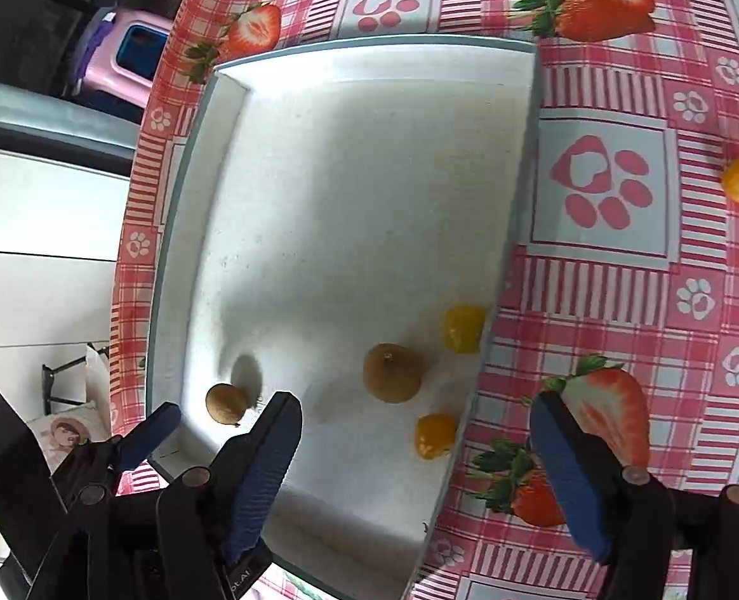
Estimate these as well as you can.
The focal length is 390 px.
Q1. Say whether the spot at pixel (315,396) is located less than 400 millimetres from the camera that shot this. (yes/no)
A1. Yes

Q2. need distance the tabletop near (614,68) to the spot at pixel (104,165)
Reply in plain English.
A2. They're about 1337 millimetres apart.

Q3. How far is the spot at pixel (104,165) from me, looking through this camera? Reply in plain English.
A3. Roughly 993 millimetres from the viewpoint.

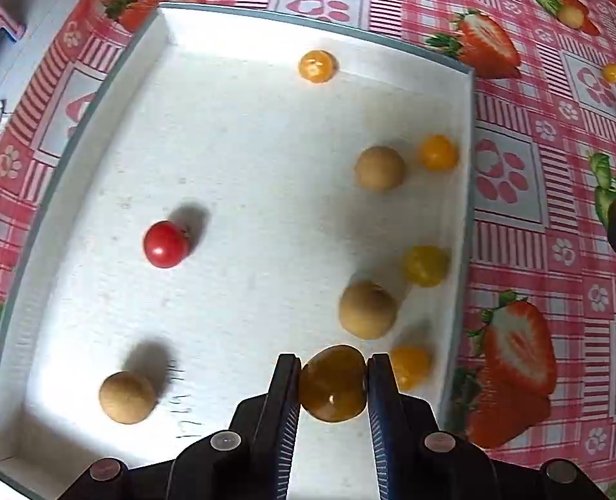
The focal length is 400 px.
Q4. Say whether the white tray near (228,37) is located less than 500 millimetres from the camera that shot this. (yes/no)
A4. Yes

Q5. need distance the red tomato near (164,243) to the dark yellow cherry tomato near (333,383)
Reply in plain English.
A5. They're about 112 millimetres apart.

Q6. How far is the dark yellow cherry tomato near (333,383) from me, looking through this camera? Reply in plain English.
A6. Roughly 105 millimetres from the viewpoint.

